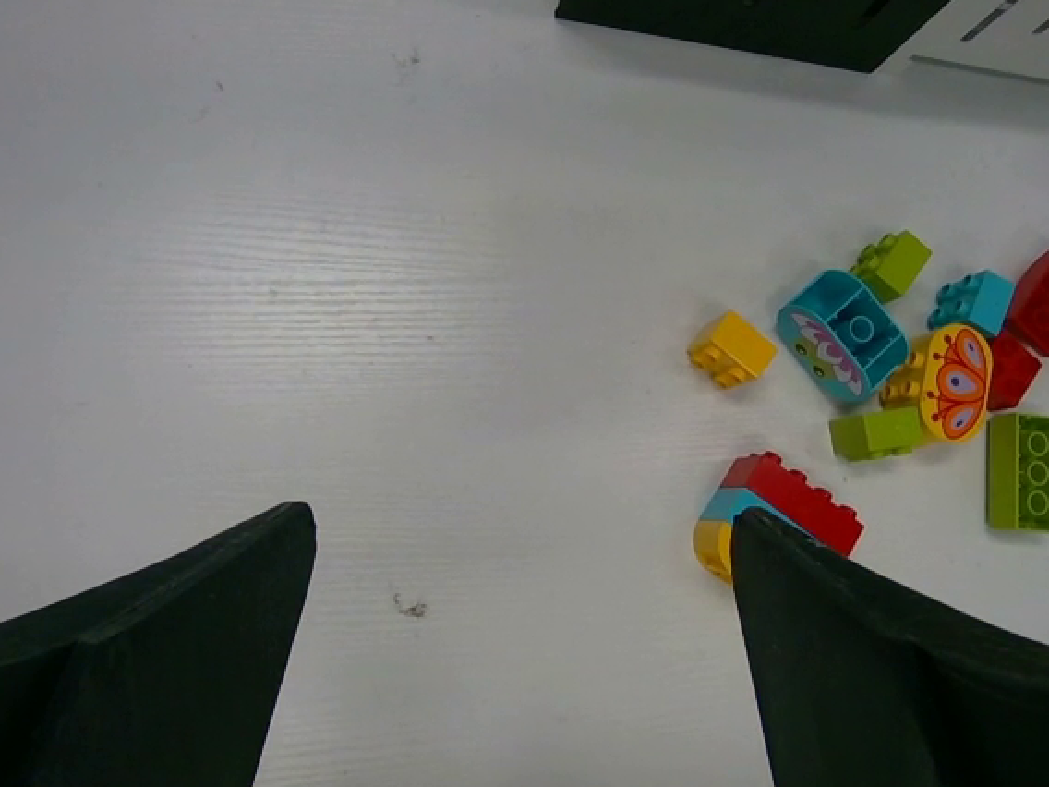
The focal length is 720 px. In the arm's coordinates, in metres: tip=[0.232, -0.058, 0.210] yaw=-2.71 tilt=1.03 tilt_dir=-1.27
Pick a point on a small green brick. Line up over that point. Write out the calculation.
Small green brick: at (1027, 444)
Spot straight below the gripper: (446, 527)
Offset right in the picture ≈ 0.307 m
Offset up in the picture ≈ 0.045 m
Picture right, in the arm's axes = (cos(yaw), sin(yaw)) = (cos(-2.71), sin(-2.71)) = (-0.908, -0.418)
Picture up, in the arm's axes = (-sin(yaw), cos(yaw)) = (0.418, -0.908)
Move = offset right × picture right + offset up × picture up = 0.307 × (-0.908, -0.418) + 0.045 × (0.418, -0.908) = (-0.260, -0.169) m
Target = tip + move = (0.232, -0.058) + (-0.260, -0.169) = (-0.028, -0.227) m
Length of the move = √((-0.260)² + (-0.169)²) = 0.310 m
Already lined up (within 0.02 m)? 0.310 ≥ 0.02, so no
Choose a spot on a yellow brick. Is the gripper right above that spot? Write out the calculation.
Yellow brick: at (728, 348)
Spot straight below the gripper: (446, 527)
Offset right in the picture ≈ 0.131 m
Offset up in the picture ≈ 0.086 m
Picture right, in the arm's axes = (cos(yaw), sin(yaw)) = (cos(-2.71), sin(-2.71)) = (-0.908, -0.418)
Picture up, in the arm's axes = (-sin(yaw), cos(yaw)) = (0.418, -0.908)
Move = offset right × picture right + offset up × picture up = 0.131 × (-0.908, -0.418) + 0.086 × (0.418, -0.908) = (-0.083, -0.133) m
Target = tip + move = (0.232, -0.058) + (-0.083, -0.133) = (0.149, -0.191) m
Length of the move = √((-0.083)² + (-0.133)²) = 0.157 m
Lined up (within 0.02 m)? 0.157 ≥ 0.02, so no
